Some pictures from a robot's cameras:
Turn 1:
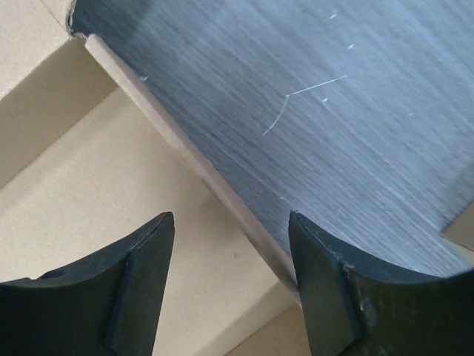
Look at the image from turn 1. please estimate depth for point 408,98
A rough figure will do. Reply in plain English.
It's about 18 cm away.
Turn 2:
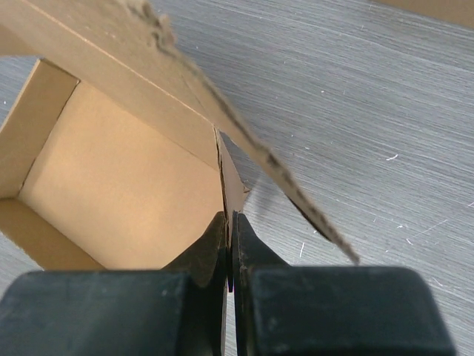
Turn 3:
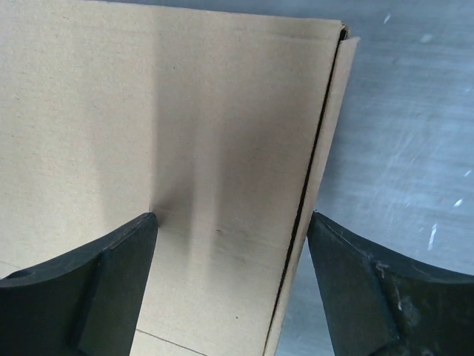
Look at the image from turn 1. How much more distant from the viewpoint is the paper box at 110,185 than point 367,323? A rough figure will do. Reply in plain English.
That's about 12 cm.
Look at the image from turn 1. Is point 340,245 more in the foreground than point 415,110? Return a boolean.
true
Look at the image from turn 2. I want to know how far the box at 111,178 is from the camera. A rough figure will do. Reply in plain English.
Approximately 36 cm.
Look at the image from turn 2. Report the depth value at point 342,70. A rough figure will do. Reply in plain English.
Looks like 31 cm.
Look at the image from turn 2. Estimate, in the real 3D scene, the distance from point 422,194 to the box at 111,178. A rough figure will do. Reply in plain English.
Close to 35 cm.
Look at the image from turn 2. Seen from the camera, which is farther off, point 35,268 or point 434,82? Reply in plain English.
I think point 35,268.
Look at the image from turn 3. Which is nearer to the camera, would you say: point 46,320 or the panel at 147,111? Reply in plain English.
Point 46,320, it seems.
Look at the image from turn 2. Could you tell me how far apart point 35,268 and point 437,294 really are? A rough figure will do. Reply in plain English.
That's roughly 47 cm.
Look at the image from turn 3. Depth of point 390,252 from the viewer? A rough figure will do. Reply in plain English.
Estimated at 9 cm.
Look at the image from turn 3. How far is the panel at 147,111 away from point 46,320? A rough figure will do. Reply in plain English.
Straight line: 10 cm.
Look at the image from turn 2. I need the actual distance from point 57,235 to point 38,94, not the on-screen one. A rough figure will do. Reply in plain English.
Estimated: 17 cm.
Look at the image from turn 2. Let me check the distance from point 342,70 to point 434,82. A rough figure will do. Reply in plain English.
Best guess: 9 cm.
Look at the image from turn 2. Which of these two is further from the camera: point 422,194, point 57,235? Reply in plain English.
It's point 57,235.
